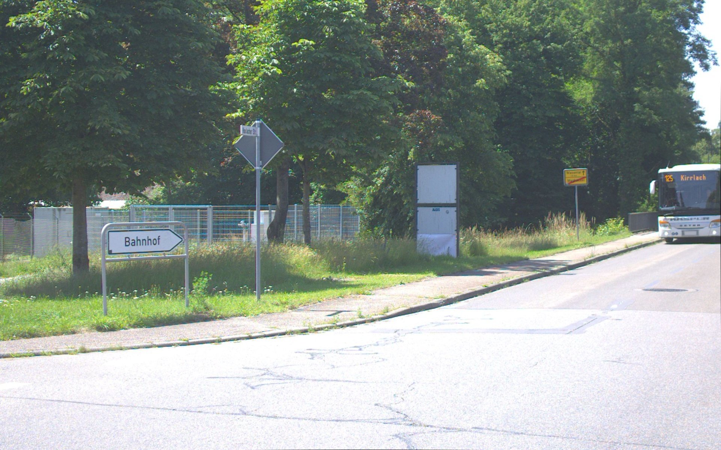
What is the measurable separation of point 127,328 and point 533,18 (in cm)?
5574

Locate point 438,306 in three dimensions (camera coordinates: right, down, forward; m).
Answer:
(1.29, 1.37, 20.57)

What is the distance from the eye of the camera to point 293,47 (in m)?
30.0

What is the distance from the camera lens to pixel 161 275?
2388 cm

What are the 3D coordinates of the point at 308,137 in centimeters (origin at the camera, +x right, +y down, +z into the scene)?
(-117, -193, 3027)

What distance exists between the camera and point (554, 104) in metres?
70.2

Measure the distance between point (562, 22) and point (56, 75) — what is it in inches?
1990

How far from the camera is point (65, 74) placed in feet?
89.6

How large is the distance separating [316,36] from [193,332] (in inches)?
586

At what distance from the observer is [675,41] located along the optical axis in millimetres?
71886

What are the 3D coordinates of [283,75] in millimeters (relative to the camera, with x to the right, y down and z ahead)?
(-1652, -3196, 28441)

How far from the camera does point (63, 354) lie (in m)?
14.2

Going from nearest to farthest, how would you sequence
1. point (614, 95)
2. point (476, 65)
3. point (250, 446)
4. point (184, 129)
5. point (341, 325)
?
point (250, 446)
point (341, 325)
point (184, 129)
point (476, 65)
point (614, 95)

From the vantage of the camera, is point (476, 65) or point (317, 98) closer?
point (317, 98)

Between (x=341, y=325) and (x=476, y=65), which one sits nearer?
(x=341, y=325)

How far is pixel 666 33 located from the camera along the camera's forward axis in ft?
252

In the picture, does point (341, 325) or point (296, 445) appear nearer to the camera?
point (296, 445)

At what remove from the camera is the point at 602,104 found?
7831 centimetres

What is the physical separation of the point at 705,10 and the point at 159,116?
50.0 metres

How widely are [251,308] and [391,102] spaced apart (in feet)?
37.3

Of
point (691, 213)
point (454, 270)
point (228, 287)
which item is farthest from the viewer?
point (691, 213)

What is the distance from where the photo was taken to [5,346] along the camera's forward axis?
14.9 meters

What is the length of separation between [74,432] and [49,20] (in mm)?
15429
